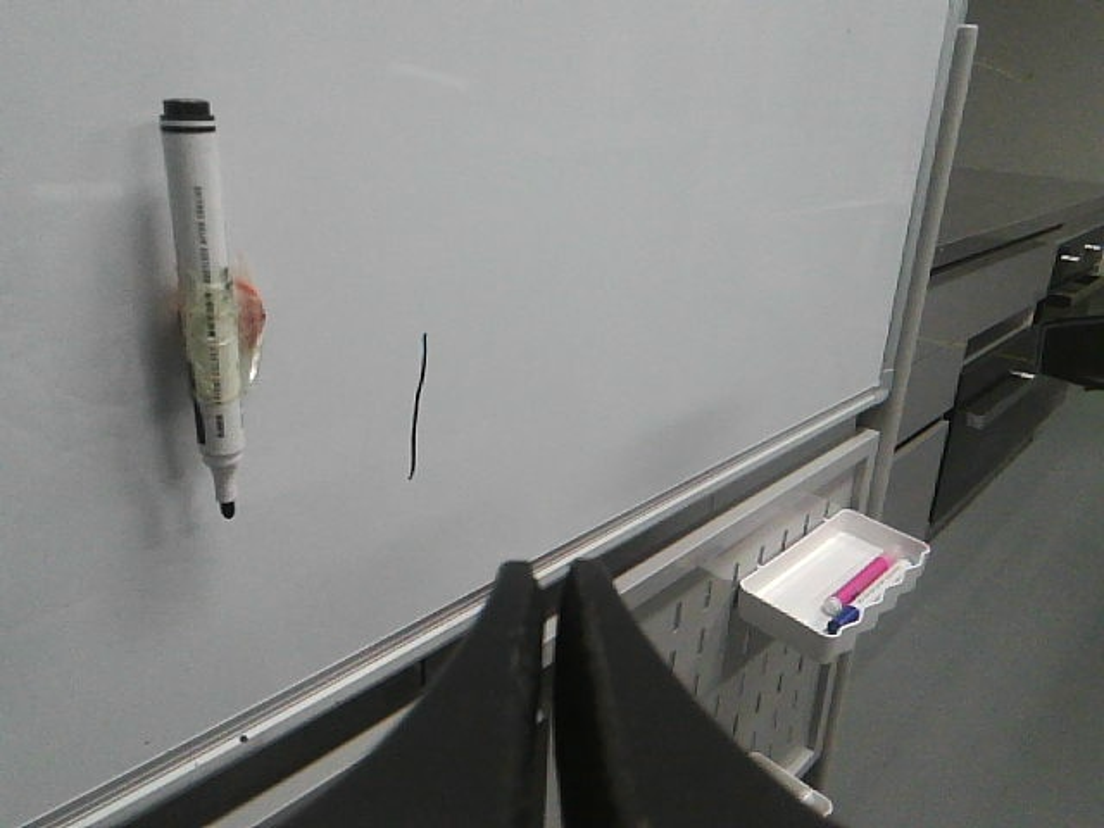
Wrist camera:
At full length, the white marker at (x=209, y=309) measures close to 14 centimetres.
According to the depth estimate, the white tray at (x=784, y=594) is 68 centimetres from the camera.
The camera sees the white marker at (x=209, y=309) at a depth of 26 centimetres.
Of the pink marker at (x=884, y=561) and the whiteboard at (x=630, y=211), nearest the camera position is the whiteboard.
